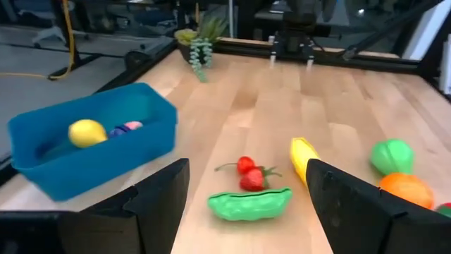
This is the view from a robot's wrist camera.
[request] On which side should I place a label so it stays clear of the yellow banana, right or left?
a. left
b. right
[reply] a
[request] If you read the photo like a line of English text, does the yellow banana come after or before the middle?
a. before
b. after
[reply] b
